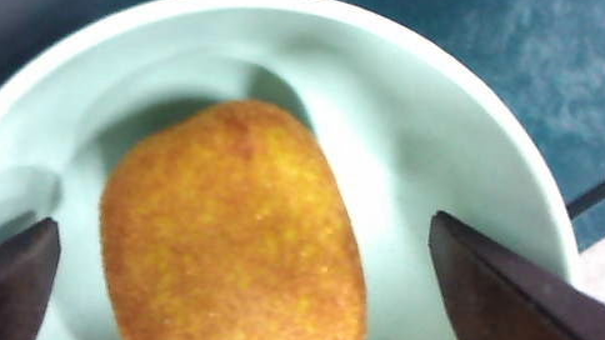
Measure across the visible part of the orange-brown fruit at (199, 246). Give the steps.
Physical span ≈ 5.3 cm
Opposite edges: (103, 246), (356, 246)
Apparent span = 356 - 103 = 253 px
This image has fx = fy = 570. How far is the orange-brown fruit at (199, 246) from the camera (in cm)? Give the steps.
Depth = focal length * physical span / apparent span = 570 * 5.3 / 253 = 11.9 cm
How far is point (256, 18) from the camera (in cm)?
11.3
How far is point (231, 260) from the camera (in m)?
0.11
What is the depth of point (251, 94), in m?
0.14
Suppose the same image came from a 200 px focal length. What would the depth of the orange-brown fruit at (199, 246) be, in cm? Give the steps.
Depth = focal length * physical span / apparent span = 200 * 5.3 / 253 = 4.2 cm
